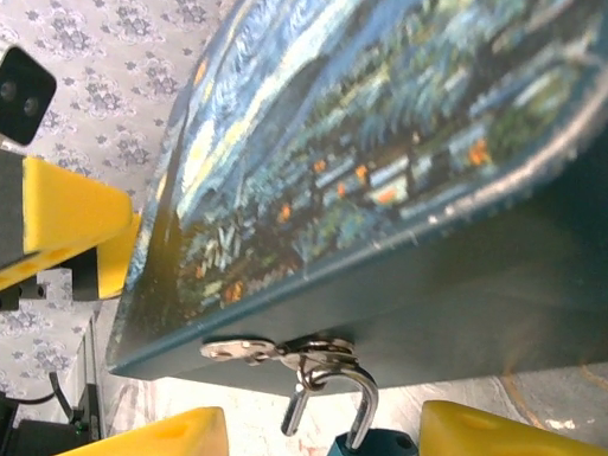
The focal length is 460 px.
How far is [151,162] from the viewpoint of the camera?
2.383 feet

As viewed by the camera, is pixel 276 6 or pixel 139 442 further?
pixel 276 6

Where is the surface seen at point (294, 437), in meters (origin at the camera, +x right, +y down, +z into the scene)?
(-0.004, 0.083, 0.179)

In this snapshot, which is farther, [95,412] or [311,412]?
[95,412]

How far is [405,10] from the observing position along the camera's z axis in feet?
0.221

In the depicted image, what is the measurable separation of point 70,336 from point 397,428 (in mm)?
717

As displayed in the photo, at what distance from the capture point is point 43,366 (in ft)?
2.343

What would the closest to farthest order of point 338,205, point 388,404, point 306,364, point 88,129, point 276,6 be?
point 338,205, point 306,364, point 276,6, point 388,404, point 88,129

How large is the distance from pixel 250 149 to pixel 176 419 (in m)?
0.057

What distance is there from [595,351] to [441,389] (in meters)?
0.049

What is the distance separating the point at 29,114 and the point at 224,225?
0.661ft

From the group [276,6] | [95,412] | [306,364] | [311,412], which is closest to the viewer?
[306,364]

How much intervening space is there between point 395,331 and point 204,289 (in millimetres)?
41

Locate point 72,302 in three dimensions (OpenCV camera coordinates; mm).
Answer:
(-357, 116, 717)

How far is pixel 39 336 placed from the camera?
2.314ft

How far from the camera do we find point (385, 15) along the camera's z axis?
7.2cm

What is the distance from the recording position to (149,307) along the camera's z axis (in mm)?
131

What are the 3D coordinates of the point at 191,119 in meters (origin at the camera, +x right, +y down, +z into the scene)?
(-0.040, -0.039, 0.167)

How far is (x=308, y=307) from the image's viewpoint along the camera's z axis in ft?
0.232

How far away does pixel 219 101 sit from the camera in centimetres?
14.0

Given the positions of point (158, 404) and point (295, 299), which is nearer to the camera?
point (295, 299)

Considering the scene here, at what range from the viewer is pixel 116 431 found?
39.3 cm

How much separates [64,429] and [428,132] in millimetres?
492
